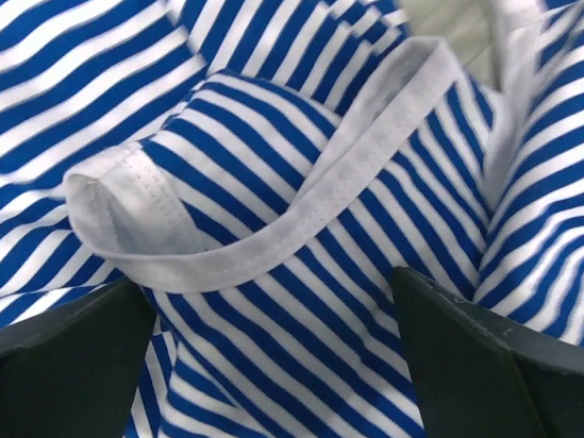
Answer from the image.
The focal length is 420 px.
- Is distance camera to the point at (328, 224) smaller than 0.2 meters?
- Yes.
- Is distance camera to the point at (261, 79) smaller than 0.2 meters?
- Yes.
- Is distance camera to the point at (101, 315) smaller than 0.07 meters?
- No.
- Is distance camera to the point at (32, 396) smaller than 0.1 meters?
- Yes.
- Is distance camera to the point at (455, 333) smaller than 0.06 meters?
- No.
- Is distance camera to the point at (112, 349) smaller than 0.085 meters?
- No.
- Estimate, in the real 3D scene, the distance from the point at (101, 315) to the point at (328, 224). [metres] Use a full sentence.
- The actual distance between the point at (101, 315) and the point at (328, 224) is close to 0.067 meters.
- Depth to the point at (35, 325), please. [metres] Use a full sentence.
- Looking through the camera, the point at (35, 325) is about 0.090 meters away.
